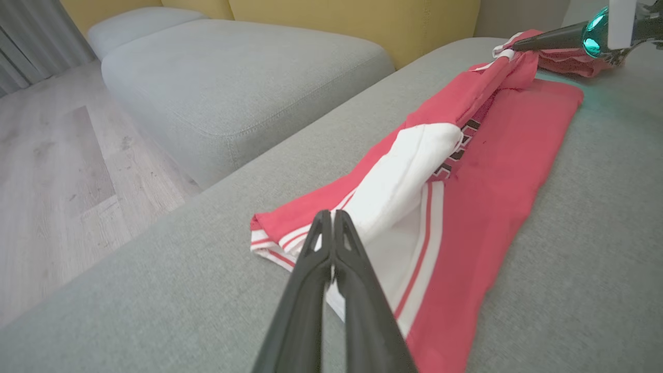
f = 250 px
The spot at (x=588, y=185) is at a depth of 23 centimeters.
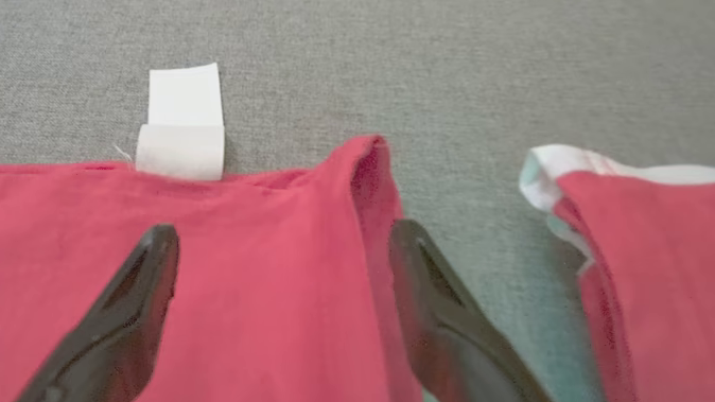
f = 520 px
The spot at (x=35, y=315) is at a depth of 12 centimeters.
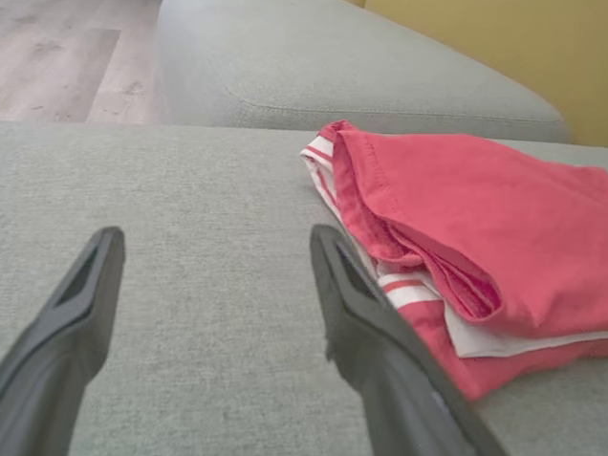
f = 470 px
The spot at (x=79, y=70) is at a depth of 151 centimeters.
